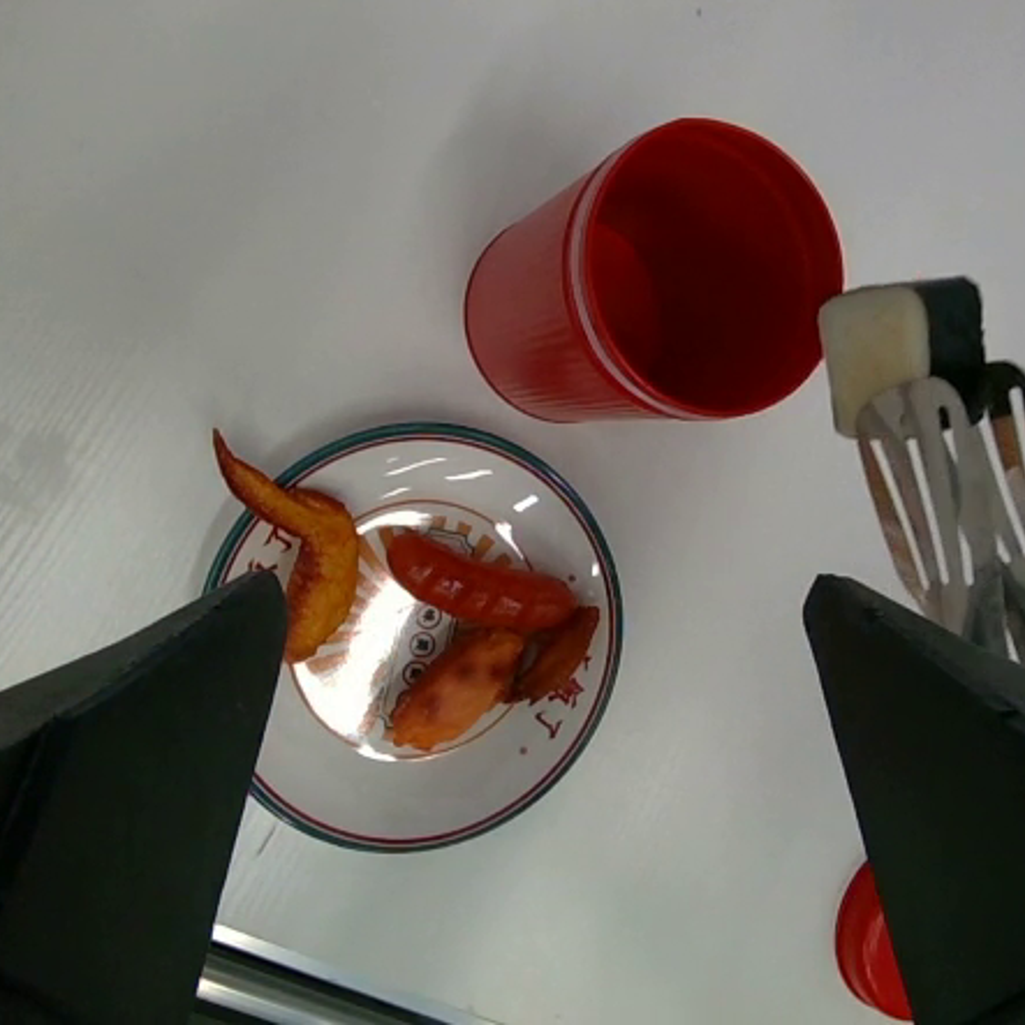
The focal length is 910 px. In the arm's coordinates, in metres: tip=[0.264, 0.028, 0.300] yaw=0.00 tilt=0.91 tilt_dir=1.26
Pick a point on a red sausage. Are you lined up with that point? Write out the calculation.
Red sausage: pixel (475, 591)
Spot straight below the gripper: (334, 508)
Offset right in the picture ~ 0.063 m
Offset up in the picture ~ -0.038 m
Picture right, in the arm's axes = (cos(yaw), sin(yaw)) = (cos(0.00), sin(0.00)) = (1.000, 0.000)
Picture up, in the arm's axes = (-sin(yaw), cos(yaw)) = (0.000, 1.000)
Move = offset right * picture right + offset up * picture up = 0.063 * (1.000, 0.000) + (-0.038) * (0.000, 1.000) = (0.063, -0.038) m
Target = tip + move = (0.264, 0.028) + (0.063, -0.038) = (0.327, -0.010) m
Length of the move = sqrt(0.063**2 + (-0.038)**2) = 0.074 m
Lined up (within 0.02 m)? 0.074 >= 0.02, so no
